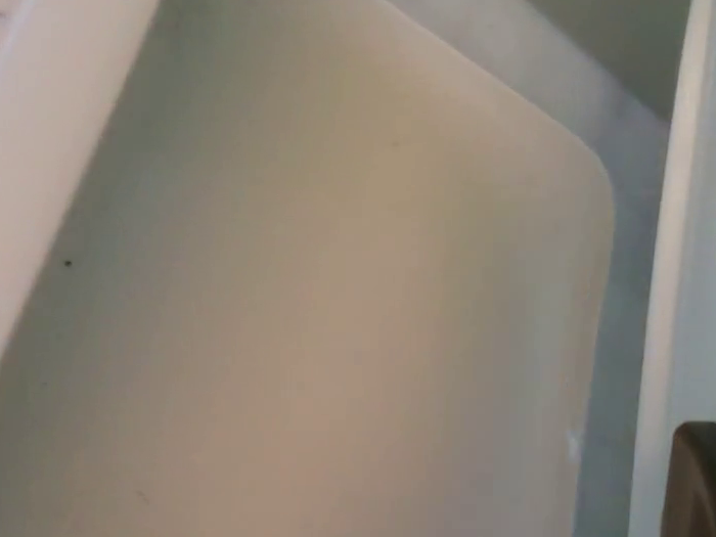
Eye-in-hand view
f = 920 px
For this image, determine the depth of the point at column 259, row 249. (Unit: centimetres)
32.3
For this image, determine the depth of the point at column 424, row 510. (Unit: centimetres)
34.5
For this image, determine the depth of the point at column 550, row 21. (Unit: centimetres)
43.1
For this image, determine the depth of the point at column 372, row 495. (Unit: centimetres)
33.3
For this image, determine the depth of the point at column 579, row 401. (Unit: centimetres)
39.2
